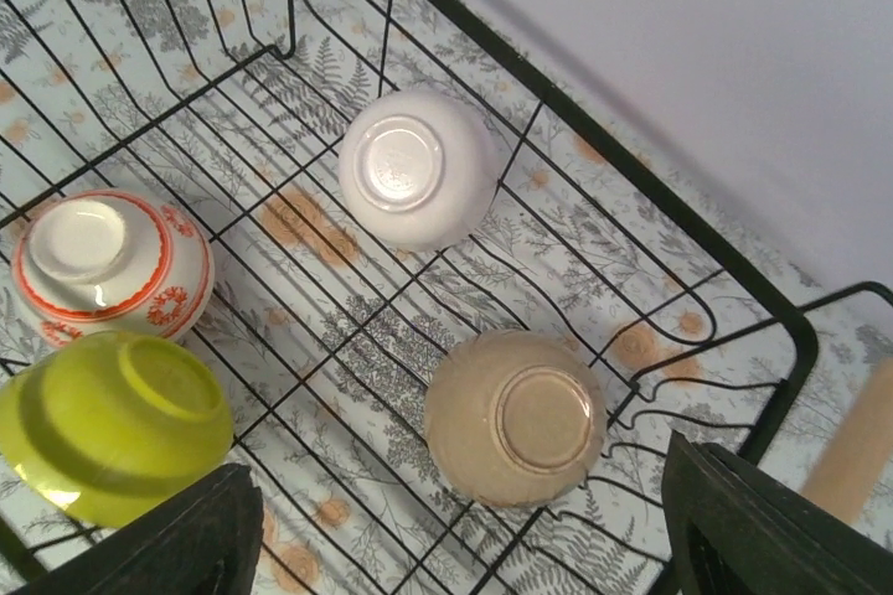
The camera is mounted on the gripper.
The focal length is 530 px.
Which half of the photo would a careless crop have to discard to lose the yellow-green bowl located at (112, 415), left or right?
left
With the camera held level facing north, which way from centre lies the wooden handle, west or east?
east
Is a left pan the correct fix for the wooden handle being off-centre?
no
